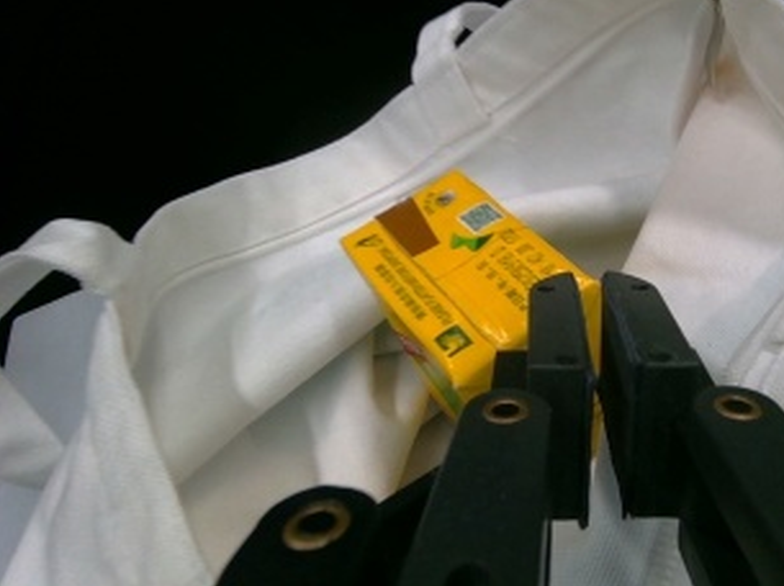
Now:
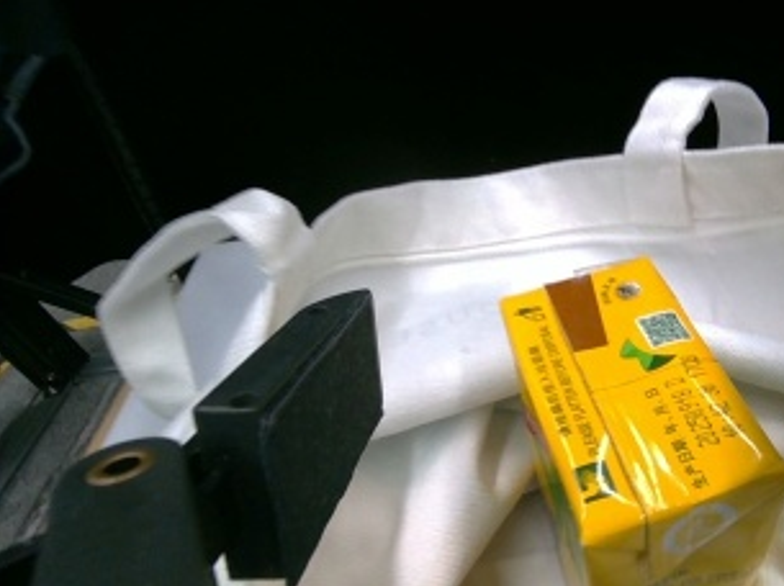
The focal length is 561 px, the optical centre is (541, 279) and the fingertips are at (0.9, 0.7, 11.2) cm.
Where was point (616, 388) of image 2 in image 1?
[453, 271]
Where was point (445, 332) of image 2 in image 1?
[299, 295]
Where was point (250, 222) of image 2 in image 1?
[63, 250]
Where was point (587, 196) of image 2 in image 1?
[401, 140]
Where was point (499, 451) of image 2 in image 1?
[392, 386]
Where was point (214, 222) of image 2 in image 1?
[23, 260]
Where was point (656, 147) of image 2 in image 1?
[435, 60]
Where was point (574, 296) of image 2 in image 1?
[402, 217]
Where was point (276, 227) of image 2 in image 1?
[93, 249]
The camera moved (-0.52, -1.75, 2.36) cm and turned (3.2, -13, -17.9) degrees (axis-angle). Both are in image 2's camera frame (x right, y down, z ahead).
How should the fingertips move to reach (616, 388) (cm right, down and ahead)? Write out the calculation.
Match in image 1: (453, 271)
Lens distortion: small
With the camera's turn undone = (453, 271) rotated by (-3.2, 13, 17.9) degrees = (581, 295)
Disparity in y = 295 - 388 = -93 px
Pixels from centre = 295 - 279 = 16 px
Depth = (focal length * move down - pixels from centre * move ahead) / disparity = (561 * (-1.75) - 16 * 2.36) / (-93) = (-981.75 - 37.76) / (-93) = -1019.51 / (-93) = 11.0 cm
Right of the camera = (x - centre x) * depth / focal length = (616 - 541) * 11.0 / 561 = 1.5 cm
Down from the camera = (y - centre y) * depth / focal length = (388 - 279) * 11.0 / 561 = 2.1 cm
Offset = (right, down, depth) - fingertips = (1.5, 2.1, 11.0) - (0.9, 0.7, 11.2) = (0.6, 1.4, -0.2) cm
Is that point where the fingertips would close? maybe
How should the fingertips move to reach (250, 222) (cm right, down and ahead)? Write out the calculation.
Match in image 1: (63, 250)
Lens distortion: small
With the camera's turn undone = (63, 250) rotated by (-3.2, 13, 17.9) degrees = (272, 176)
Disparity in y = 176 - 222 = -46 px
Pixels from centre = 176 - 279 = -103 px
Depth = (focal length * move down - pixels from centre * move ahead) / disparity = (561 * (-1.75) - (-103) * 2.36) / (-46) = (-981.75 - (-243.08)) / (-46) = -738.67 / (-46) = 16.1 cm
Right of the camera = (x - centre x) * depth / focal length = (250 - 541) * 16.1 / 561 = -8.4 cm
Down from the camera = (y - centre y) * depth / focal length = (222 - 279) * 16.1 / 561 = -1.6 cm
Offset = (right, down, depth) - fingertips = (-8.4, -1.6, 16.1) - (0.9, 0.7, 11.2) = (-9.3, -2.3, 4.9) cm
Is that point where the fingertips would close? no
